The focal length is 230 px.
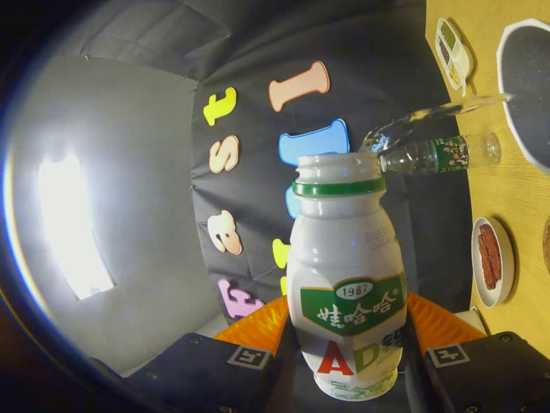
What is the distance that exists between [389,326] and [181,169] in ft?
4.700

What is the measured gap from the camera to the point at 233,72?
931 millimetres

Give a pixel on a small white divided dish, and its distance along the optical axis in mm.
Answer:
(452,54), 264 mm

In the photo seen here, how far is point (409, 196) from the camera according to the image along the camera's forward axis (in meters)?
0.616

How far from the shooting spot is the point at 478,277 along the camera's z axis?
0.293 meters

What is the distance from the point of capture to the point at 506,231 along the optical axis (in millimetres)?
232

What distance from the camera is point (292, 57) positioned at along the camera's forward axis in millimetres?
779

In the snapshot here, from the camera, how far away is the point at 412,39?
52.0 cm

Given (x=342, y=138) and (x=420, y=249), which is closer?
(x=420, y=249)

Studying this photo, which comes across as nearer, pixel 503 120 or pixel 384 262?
pixel 384 262

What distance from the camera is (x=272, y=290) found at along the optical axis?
99.4cm

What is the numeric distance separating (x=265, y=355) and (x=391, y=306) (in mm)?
56

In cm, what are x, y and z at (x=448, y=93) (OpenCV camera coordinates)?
(49.2, -40.5, 48.7)

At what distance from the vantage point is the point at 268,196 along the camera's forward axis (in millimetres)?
939

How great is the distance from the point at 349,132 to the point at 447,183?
37.5 cm

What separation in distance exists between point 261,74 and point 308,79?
242 mm

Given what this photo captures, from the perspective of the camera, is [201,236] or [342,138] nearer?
[342,138]

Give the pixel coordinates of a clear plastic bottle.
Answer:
(443, 154)

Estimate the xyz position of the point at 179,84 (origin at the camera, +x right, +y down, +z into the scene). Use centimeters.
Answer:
(-63.5, -76.9, 112.0)

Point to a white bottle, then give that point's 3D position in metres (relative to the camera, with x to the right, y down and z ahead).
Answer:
(345, 267), at (0.024, 0.026, 0.080)

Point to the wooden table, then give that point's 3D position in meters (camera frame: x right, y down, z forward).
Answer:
(533, 189), at (0.266, -0.018, 0.134)
